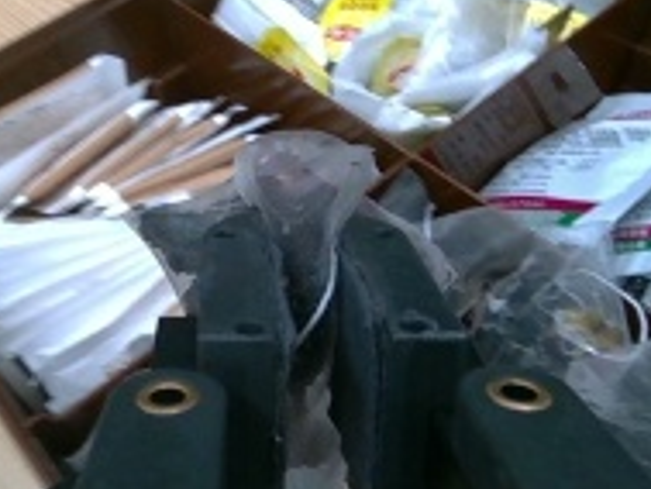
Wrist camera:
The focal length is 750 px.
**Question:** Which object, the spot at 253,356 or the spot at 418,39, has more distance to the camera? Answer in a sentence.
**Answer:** The spot at 418,39 is deeper.

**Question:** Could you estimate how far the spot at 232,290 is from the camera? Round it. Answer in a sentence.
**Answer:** I'd estimate 9 cm.

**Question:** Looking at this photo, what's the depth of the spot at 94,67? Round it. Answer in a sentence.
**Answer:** It's about 25 cm away.

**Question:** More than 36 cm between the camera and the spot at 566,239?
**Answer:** no

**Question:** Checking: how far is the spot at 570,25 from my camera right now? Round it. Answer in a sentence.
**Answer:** I'd say 26 cm.

